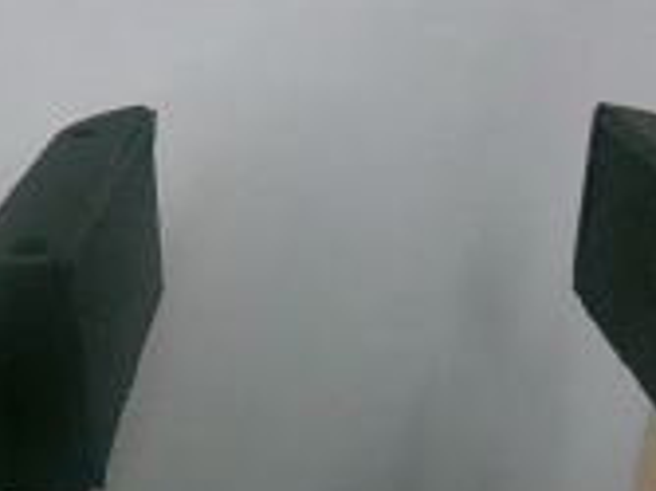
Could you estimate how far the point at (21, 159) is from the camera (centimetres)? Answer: The depth is 17.6 cm.
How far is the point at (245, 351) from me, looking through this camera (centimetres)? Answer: I'd estimate 14.8 cm.
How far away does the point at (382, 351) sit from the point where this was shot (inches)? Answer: Looks like 5.8 in.
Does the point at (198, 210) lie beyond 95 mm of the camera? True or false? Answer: True
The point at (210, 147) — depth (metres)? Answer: Depth: 0.173 m.
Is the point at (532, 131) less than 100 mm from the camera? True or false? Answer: False
